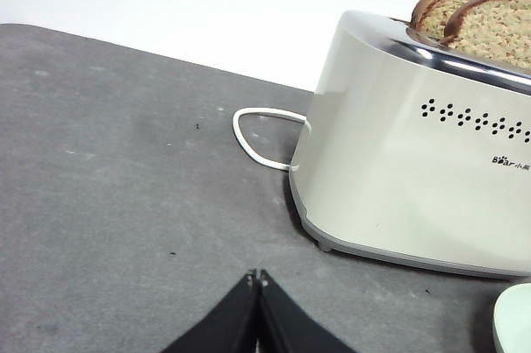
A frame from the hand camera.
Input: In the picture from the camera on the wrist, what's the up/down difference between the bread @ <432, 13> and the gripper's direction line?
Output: Up: 103 mm
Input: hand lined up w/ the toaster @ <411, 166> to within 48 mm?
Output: No
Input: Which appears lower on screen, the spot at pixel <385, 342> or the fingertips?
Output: The spot at pixel <385, 342>
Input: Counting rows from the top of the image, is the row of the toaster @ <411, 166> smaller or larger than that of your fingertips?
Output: Smaller
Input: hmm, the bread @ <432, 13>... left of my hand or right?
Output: Right
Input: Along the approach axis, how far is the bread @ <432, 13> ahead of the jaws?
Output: About 254 mm
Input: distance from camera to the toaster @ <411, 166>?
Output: About 293 mm
